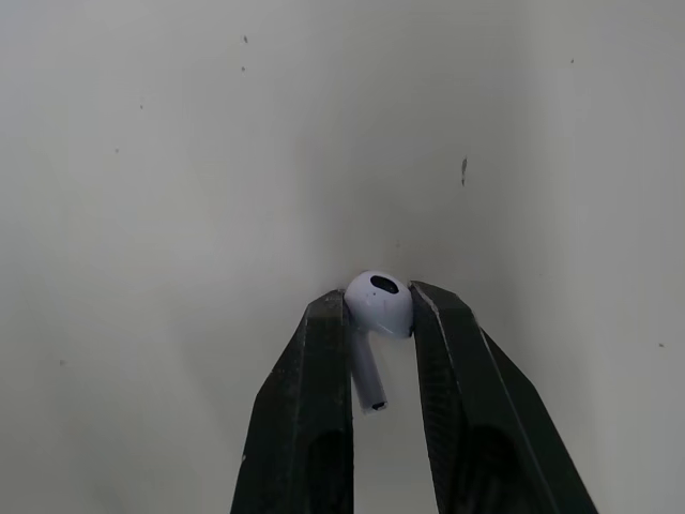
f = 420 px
camera proximity point column 478, row 329 vs point column 279, row 296	Point column 478, row 329.
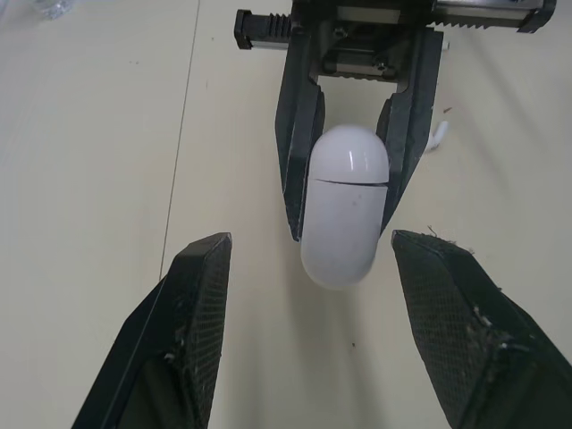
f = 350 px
camera proximity point column 332, row 149 vs point column 506, row 310	Point column 506, row 310.
